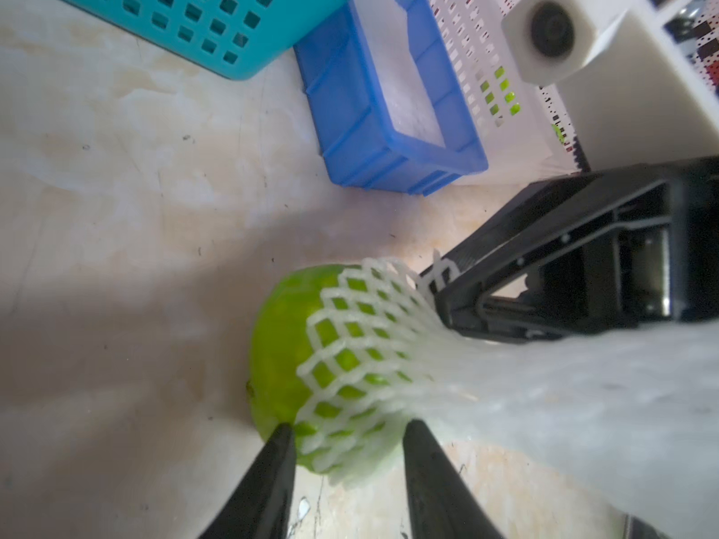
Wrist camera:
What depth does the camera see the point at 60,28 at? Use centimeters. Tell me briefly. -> 12.1 cm from the camera.
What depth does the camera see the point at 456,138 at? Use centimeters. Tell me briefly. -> 26.0 cm from the camera.
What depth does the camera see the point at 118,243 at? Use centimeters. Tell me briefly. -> 11.4 cm from the camera.
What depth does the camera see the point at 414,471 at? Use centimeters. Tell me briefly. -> 8.1 cm from the camera.
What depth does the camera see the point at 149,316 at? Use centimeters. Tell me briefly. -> 11.5 cm from the camera.
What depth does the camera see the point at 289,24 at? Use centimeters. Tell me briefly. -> 13.7 cm from the camera.
